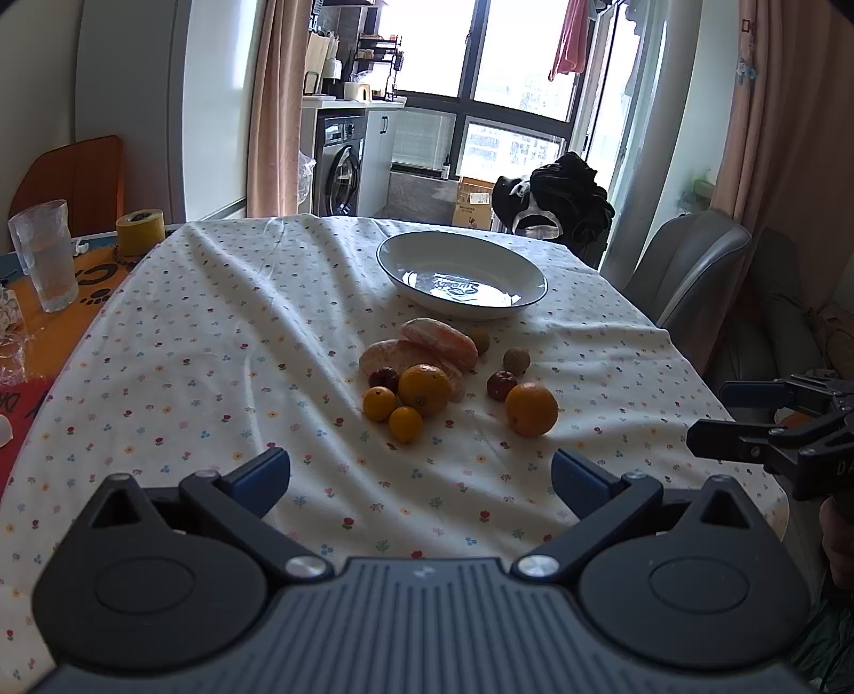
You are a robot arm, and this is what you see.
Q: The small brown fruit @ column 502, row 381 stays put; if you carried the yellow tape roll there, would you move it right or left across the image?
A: right
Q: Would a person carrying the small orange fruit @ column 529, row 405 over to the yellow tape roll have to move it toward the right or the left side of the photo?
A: left
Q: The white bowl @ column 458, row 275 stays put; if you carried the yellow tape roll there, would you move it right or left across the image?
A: right
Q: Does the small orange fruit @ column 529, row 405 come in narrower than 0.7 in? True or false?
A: false
